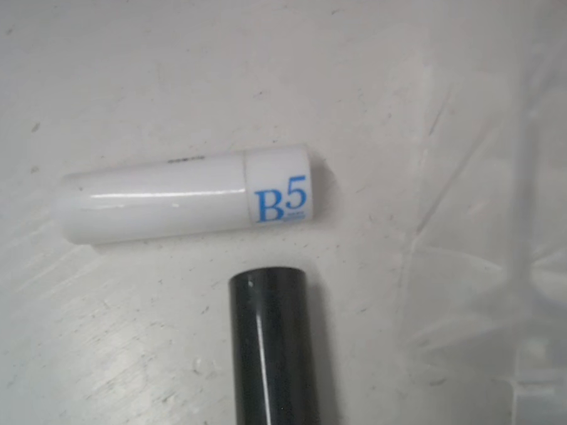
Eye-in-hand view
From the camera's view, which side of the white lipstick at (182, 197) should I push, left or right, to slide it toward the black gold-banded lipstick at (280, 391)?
Left
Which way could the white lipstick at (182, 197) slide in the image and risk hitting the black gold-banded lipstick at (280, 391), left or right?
Right
